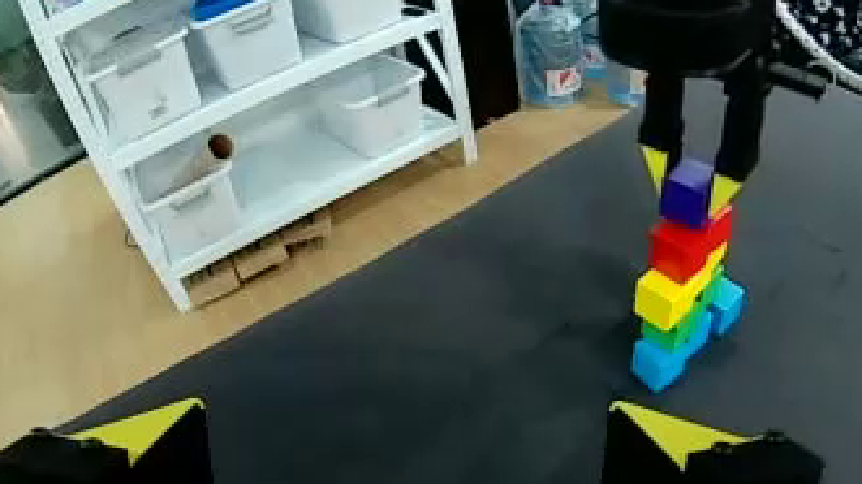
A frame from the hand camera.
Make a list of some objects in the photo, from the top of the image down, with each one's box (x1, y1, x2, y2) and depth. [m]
white metal shelf: [109, 13, 440, 169], 1.491 m
white plastic bin: [83, 26, 201, 143], 1.280 m
white plastic bin: [320, 55, 424, 159], 1.690 m
white metal shelf: [172, 107, 461, 278], 1.759 m
white plastic bin: [143, 161, 240, 260], 1.526 m
red cube: [651, 208, 734, 281], 0.308 m
yellow cube: [633, 247, 727, 330], 0.316 m
blue cube: [706, 276, 745, 336], 0.362 m

